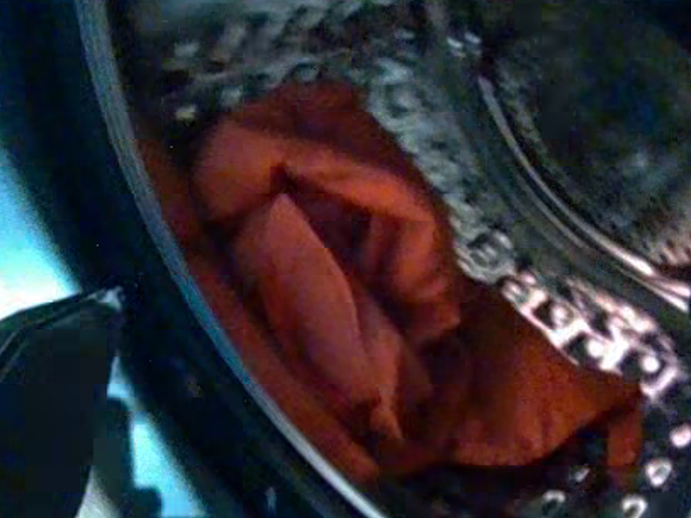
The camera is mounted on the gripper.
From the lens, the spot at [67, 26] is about 22.4 centimeters away.
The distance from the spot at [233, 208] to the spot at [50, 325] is 18.2 centimeters.
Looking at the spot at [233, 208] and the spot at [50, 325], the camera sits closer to the spot at [50, 325].
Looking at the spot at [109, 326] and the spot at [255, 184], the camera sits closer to the spot at [109, 326].
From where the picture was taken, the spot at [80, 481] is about 8.8 centimeters away.
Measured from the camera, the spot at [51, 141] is 23.4 centimeters away.
